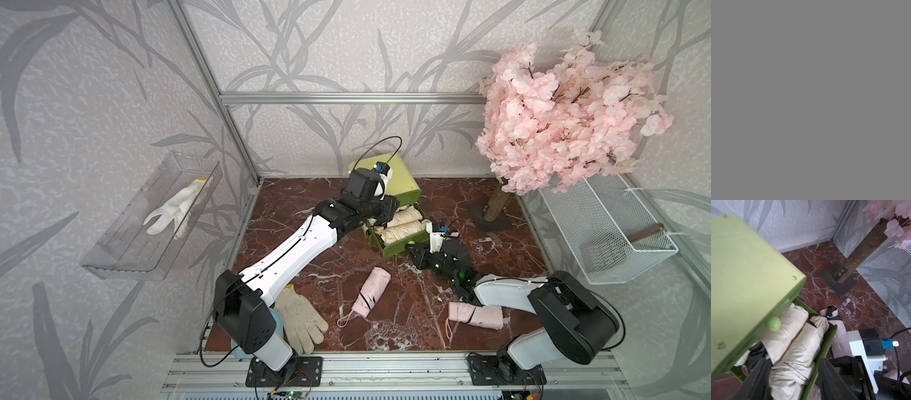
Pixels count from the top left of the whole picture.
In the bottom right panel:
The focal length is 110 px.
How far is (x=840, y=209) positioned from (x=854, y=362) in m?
0.67

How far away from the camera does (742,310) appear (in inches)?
5.38

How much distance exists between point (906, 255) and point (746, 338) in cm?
66.7

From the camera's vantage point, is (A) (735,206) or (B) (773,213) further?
(B) (773,213)

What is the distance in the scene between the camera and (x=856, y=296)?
56.0 centimetres

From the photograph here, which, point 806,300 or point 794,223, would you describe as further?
point 794,223

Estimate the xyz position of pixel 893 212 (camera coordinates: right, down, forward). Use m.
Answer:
(0.196, -0.197, 0.308)

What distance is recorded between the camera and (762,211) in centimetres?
36.8

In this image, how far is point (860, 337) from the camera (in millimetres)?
201

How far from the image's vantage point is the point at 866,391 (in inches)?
8.06

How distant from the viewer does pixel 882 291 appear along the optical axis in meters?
0.67

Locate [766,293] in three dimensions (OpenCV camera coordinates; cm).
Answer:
(-6.6, -0.9, 16.0)

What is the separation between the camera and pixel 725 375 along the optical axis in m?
0.26

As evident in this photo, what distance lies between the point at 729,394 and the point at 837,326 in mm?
341

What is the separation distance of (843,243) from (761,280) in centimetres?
68.5

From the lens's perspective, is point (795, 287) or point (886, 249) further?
point (886, 249)

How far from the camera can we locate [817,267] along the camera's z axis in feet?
1.82
